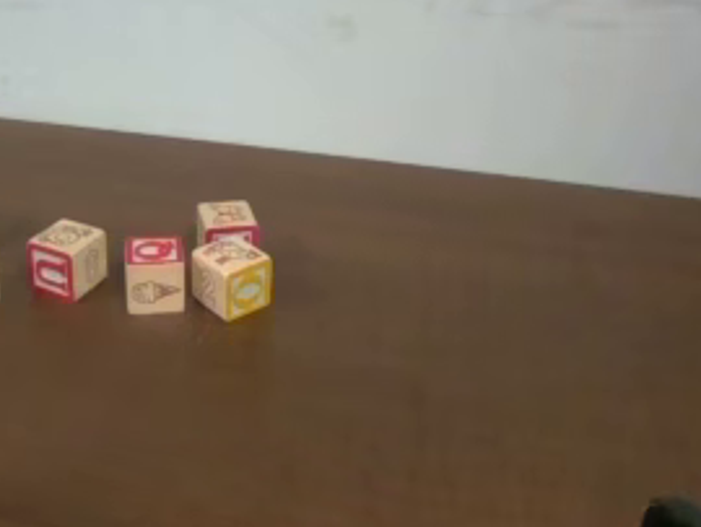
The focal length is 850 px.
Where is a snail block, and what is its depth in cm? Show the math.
Location: (157, 258)
Edges: (155, 237), (155, 312)
Size in pixels = 312 − 237 = 75 px
True size ≈ 4.0 cm
Depth = focal length × true size / size in pixels = 850 × 4.0 / 75 = 45.3 cm
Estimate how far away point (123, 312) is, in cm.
44.7
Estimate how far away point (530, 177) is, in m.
0.604
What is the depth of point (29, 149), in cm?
63.4
